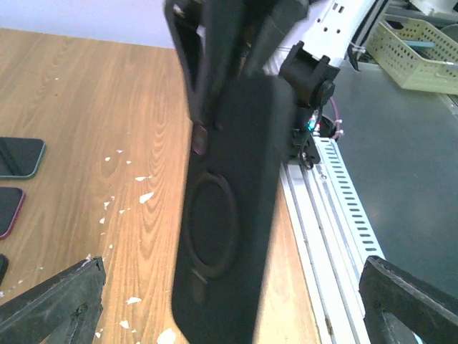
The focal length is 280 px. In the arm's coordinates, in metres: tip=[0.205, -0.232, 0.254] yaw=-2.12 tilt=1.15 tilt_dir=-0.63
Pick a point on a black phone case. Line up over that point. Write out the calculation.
Black phone case: at (229, 215)
Going straight down, the gripper lands at: (212, 313)
Gap right in the image ≈ 0.003 m
Gap up in the image ≈ 0.033 m
Image right, in the arm's axes = (cos(yaw), sin(yaw)) = (cos(-2.12), sin(-2.12)) = (-0.522, -0.853)
Image up, in the arm's axes = (-sin(yaw), cos(yaw)) = (0.853, -0.522)
Move = gap right × image right + gap up × image up = 0.003 × (-0.522, -0.853) + 0.033 × (0.853, -0.522) = (0.027, -0.020) m
New position = tip + move = (0.205, -0.232) + (0.027, -0.020) = (0.232, -0.252) m
Length of the move = √(0.027² + (-0.020)²) = 0.034 m
Lined up already (within 0.02 m)? 0.034 ≥ 0.02, so no
